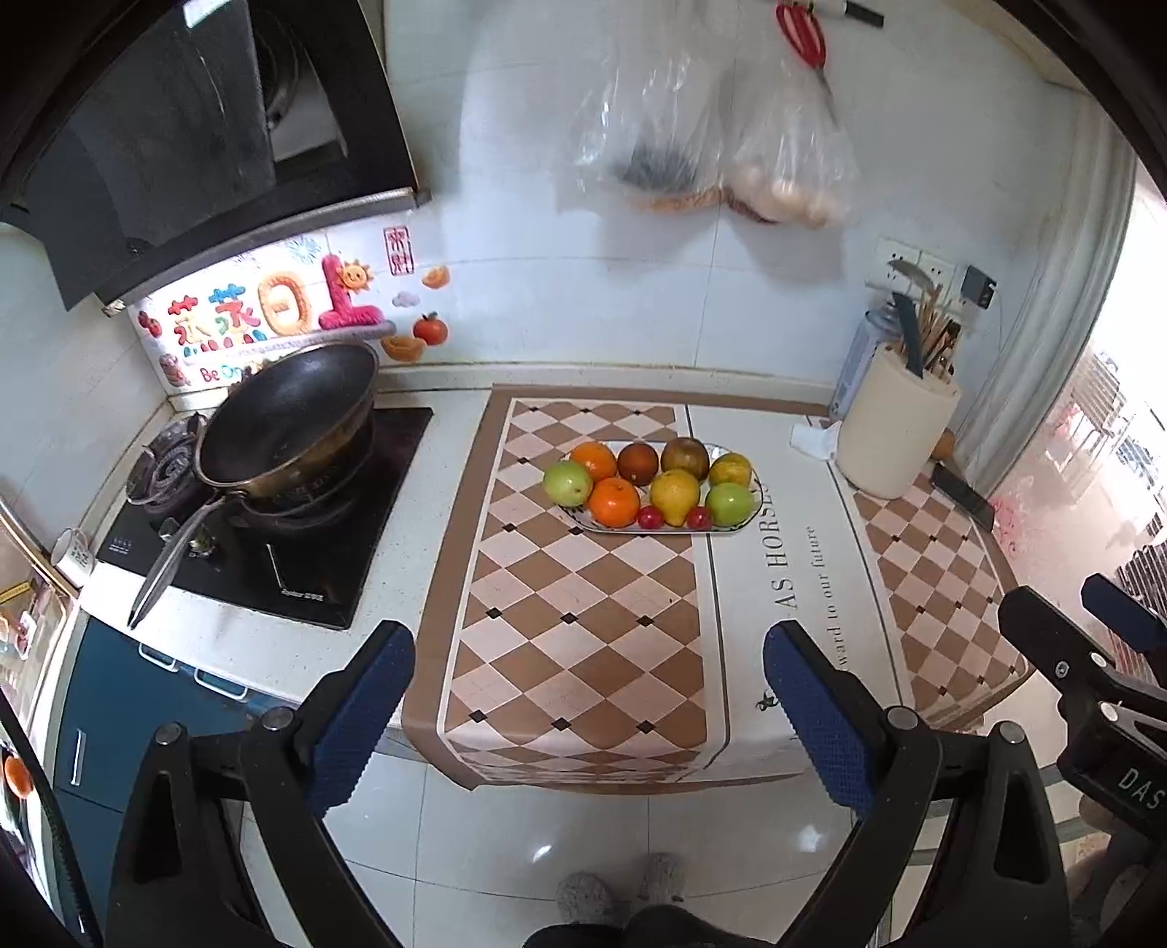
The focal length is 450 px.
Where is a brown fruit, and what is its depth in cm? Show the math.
Pixel: (683, 452)
Edges: (663, 450), (709, 463)
Apparent span = √((709 − 663)² + (463 − 450)²) = 48 px
Physical span ≈ 6.1 cm
Distance = focal length × physical span / apparent span = 450 × 6.1 / 48 = 57.2 cm
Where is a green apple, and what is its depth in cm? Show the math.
Pixel: (565, 482)
Edges: (551, 467), (585, 501)
Apparent span = √((585 − 551)² + (501 − 467)²) = 48 px
Physical span ≈ 5.6 cm
Distance = focal length × physical span / apparent span = 450 × 5.6 / 48 = 52.5 cm
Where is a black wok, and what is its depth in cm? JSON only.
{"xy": [297, 413], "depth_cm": 59.4}
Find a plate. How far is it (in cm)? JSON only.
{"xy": [581, 515], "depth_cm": 54.8}
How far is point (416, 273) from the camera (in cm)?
59.6
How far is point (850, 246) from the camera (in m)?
0.518
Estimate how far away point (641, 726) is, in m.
0.393
